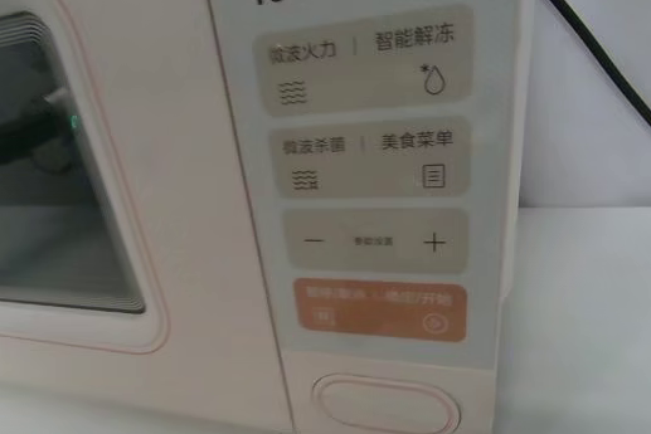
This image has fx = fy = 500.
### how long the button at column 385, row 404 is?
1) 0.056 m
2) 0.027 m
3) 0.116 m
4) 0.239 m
1) 0.056 m

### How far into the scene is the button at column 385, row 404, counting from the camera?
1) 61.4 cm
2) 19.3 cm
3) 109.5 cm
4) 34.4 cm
2) 19.3 cm

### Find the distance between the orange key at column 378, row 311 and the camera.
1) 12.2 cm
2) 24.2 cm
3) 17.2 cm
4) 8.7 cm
3) 17.2 cm

